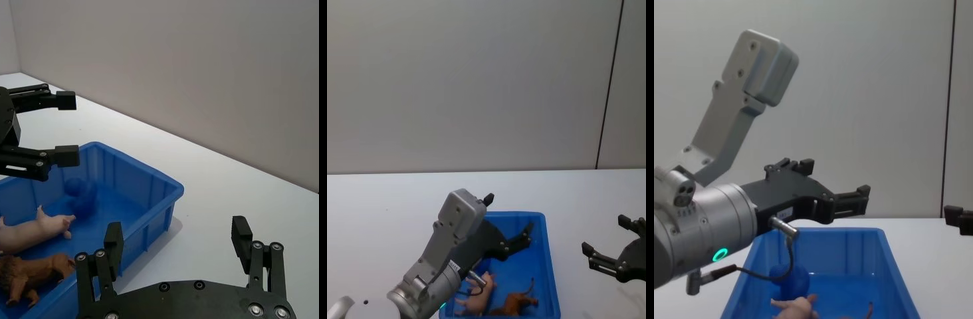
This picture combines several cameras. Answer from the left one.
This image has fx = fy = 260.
A string stretched from the pink pig at (x=30, y=230) to the spot at (x=117, y=135) would measure 0.32 metres.
The estimated depth of the pink pig at (x=30, y=230) from the camera is 0.32 metres.
With the spot at (x=49, y=276) set to zero depth, the spot at (x=117, y=135) sits at 0.32 metres.
In this image, the depth of the brown lion at (x=23, y=275) is roughly 0.26 metres.
Out of the spot at (x=313, y=211) and the spot at (x=13, y=131), the one further from the camera is the spot at (x=313, y=211).
The distance between the lens and the spot at (x=153, y=252) is 0.34 metres.
Looking at the spot at (x=17, y=85) and the spot at (x=292, y=139), what sits nearer the lens is the spot at (x=292, y=139).
